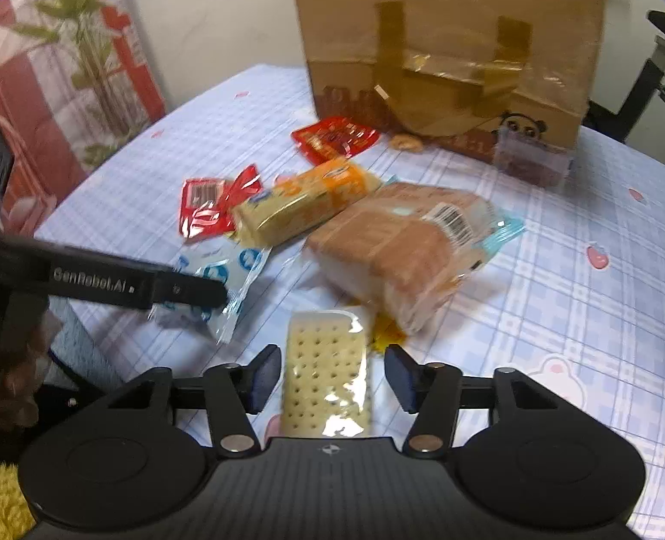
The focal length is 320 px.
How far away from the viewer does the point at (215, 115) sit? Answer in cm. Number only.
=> 45.5
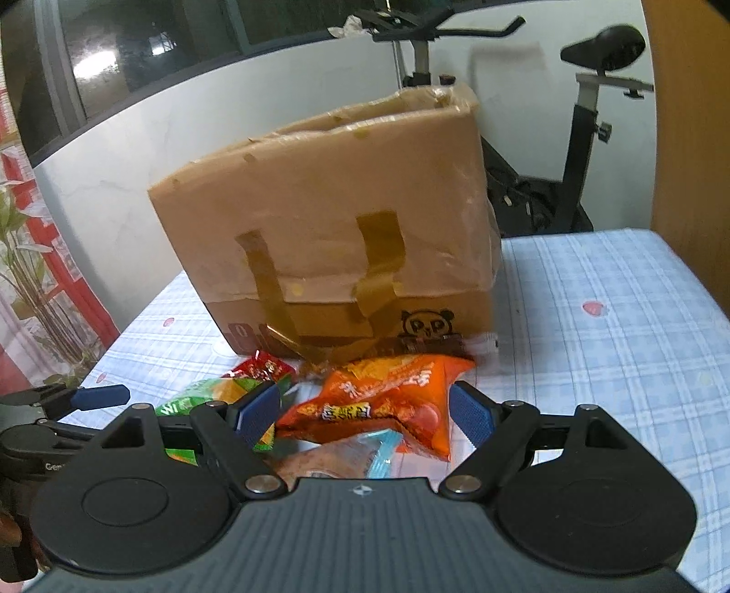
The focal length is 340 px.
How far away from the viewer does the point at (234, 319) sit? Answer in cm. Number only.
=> 35.2
